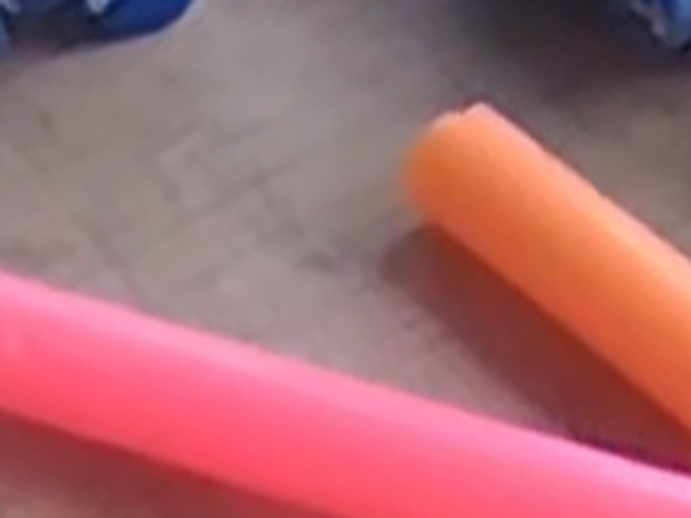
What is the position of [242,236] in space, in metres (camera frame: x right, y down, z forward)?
(-0.017, -0.004, 0.379)

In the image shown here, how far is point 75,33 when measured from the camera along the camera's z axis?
40.7cm

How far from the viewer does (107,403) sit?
0.340m

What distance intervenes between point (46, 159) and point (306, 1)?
0.058 m

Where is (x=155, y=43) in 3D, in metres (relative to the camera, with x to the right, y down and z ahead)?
(-0.033, -0.037, 0.410)

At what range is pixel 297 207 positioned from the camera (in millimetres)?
383

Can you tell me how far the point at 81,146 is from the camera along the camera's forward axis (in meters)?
0.395

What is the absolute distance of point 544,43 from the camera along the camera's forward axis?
0.401 metres

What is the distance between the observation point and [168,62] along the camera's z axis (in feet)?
1.338

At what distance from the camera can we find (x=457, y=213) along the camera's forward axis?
35.6 centimetres

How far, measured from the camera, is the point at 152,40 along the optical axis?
411 mm

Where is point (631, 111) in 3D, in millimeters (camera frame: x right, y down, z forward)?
(48, -25, 392)

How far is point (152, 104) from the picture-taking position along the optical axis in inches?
15.75
